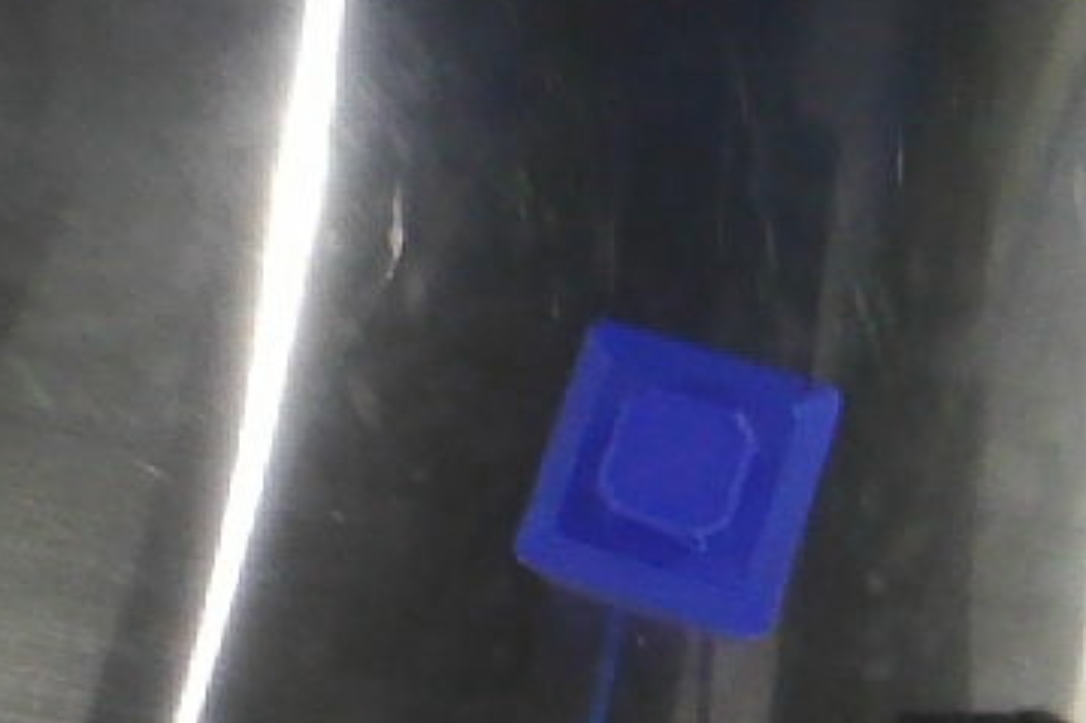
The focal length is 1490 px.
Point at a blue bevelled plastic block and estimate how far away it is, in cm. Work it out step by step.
Position in the image: (688, 455)
Edge pixels: (636, 612), (717, 355)
Apparent size = sqrt((717 - 636)^2 + (612 - 355)^2) = 269 px
True size ≈ 4.6 cm
Depth = focal length * true size / apparent size = 1490 * 4.6 / 269 = 25.5 cm
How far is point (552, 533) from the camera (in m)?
0.257
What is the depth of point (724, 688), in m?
0.314
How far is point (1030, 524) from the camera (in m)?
0.313
